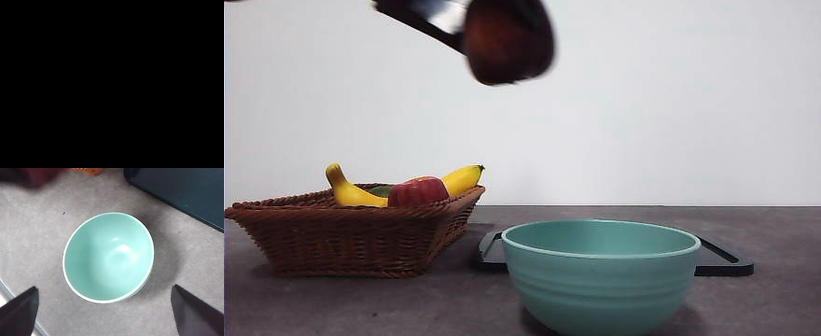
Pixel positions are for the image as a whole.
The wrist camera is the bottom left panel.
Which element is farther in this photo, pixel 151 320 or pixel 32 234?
pixel 32 234

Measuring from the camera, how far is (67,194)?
44.9 cm

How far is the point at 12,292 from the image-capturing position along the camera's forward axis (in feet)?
1.339

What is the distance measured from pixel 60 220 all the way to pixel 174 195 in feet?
0.632

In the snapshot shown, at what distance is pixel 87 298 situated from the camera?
0.311 metres

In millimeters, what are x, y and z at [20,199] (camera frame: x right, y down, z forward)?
(-177, -102, 481)

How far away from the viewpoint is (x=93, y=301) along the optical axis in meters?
0.307

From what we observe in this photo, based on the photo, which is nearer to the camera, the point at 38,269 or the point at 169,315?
the point at 169,315

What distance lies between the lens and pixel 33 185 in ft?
0.589

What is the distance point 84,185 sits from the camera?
0.444m

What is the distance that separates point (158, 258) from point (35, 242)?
0.692 feet

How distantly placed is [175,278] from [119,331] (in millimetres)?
100

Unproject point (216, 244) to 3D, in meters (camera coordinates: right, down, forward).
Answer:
(0.135, -0.010, 0.335)

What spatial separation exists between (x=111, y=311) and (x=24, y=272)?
0.164 meters

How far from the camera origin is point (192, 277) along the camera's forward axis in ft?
1.083

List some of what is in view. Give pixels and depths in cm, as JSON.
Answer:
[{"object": "bowl", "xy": [108, 257], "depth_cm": 37.3}]

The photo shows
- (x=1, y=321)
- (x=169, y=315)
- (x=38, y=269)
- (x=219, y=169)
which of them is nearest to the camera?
(x=1, y=321)

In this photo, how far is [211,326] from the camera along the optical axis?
8.7cm
